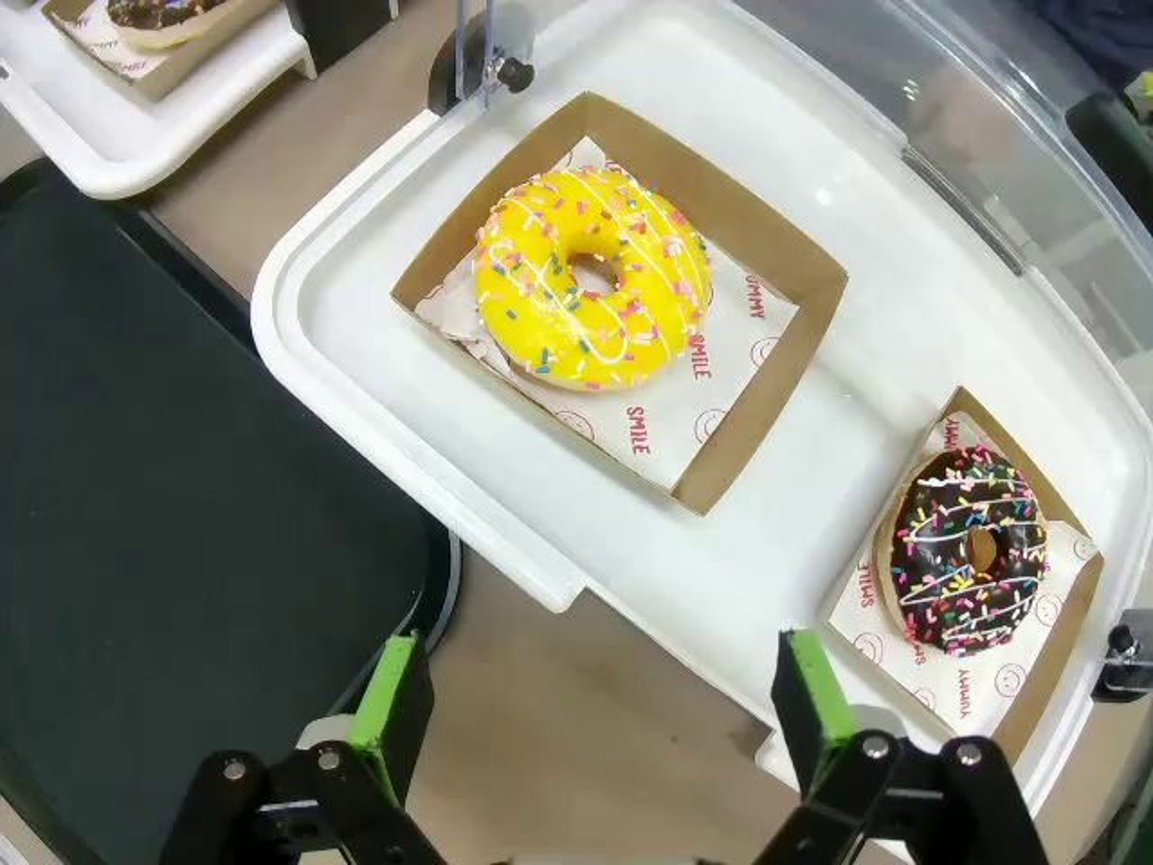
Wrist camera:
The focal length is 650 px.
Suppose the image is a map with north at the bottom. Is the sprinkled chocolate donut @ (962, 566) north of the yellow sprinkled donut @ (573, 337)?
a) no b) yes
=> b
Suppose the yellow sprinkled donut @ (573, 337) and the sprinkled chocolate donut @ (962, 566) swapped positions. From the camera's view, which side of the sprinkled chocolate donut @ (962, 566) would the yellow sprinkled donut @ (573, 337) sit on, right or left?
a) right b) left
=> a
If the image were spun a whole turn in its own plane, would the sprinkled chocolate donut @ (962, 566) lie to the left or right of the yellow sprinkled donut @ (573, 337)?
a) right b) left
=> a
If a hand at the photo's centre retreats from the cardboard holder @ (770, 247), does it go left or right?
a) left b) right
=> a
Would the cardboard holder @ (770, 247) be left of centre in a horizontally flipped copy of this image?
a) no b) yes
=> b
